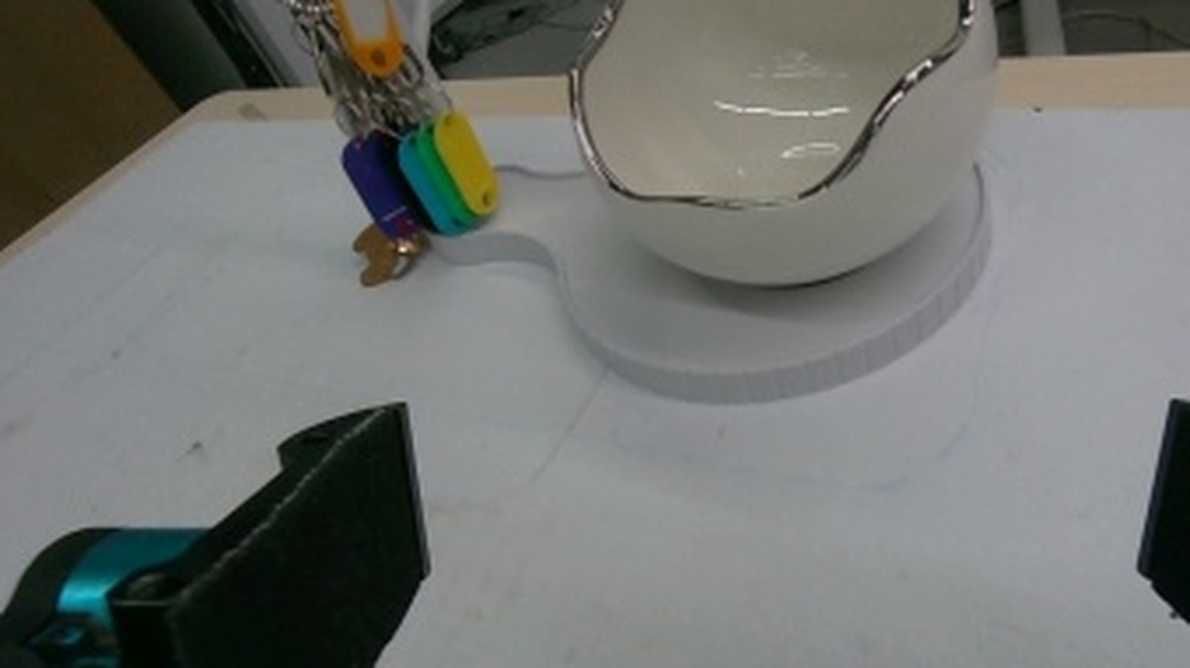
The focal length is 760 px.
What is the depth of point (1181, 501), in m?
0.087
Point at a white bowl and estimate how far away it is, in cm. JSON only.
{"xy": [778, 99], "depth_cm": 28.8}
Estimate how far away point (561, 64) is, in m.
2.012
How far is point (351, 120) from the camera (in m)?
0.308
